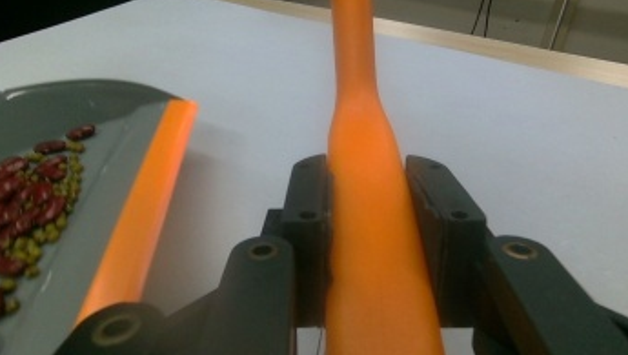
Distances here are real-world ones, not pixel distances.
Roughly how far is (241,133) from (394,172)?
0.615 feet

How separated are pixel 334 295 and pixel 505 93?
0.28 metres

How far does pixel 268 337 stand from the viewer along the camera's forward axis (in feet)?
0.17

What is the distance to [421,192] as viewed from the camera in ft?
0.30

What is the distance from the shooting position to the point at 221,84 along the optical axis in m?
0.33

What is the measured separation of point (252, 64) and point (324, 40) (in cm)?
8.4

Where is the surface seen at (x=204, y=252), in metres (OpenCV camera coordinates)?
(-0.054, 0.037, 0.198)

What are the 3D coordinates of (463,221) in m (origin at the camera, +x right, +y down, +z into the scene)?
(0.028, 0.008, 0.074)

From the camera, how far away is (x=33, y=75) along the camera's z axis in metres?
0.36

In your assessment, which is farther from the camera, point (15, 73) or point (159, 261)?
point (15, 73)

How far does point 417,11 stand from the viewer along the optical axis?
4.568 ft

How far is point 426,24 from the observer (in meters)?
1.40

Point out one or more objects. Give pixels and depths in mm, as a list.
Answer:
- handle [359,173]: 106 mm

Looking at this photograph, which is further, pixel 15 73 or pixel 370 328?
pixel 15 73

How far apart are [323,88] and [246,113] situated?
6.8 cm

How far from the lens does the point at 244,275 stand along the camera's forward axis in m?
0.07

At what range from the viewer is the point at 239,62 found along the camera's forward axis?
1.203 feet

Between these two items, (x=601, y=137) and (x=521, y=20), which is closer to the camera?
(x=601, y=137)
